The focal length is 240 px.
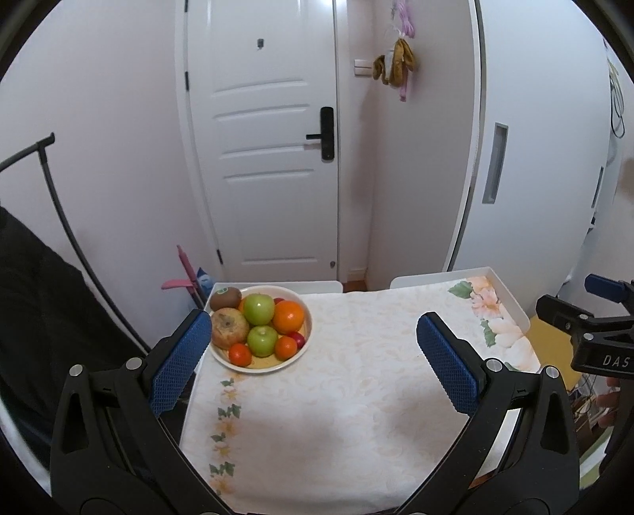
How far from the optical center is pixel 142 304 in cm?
75.1

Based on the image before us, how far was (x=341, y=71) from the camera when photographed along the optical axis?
94.7 cm

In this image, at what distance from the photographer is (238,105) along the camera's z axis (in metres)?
1.021

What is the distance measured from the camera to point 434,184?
59.8 centimetres

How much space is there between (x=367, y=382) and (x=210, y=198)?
1250 millimetres

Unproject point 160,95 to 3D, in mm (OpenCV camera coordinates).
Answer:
(-708, -671, 794)

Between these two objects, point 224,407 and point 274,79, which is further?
point 274,79

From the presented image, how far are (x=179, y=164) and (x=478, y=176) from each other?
1.259 m

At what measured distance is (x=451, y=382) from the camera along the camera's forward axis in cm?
7.2

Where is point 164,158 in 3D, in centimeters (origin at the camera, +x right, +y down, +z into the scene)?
(-69.8, -38.8, 92.4)

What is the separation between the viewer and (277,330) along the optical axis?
399 millimetres

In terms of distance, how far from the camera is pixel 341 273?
1.588 meters

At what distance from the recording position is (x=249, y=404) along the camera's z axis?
0.300 meters

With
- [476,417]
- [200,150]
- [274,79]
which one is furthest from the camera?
[200,150]

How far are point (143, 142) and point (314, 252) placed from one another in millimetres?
1123

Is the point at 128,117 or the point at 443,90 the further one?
the point at 128,117

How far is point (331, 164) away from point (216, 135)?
0.618m

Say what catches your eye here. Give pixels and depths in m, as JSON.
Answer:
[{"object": "door", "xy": [262, 151], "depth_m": 1.157}]
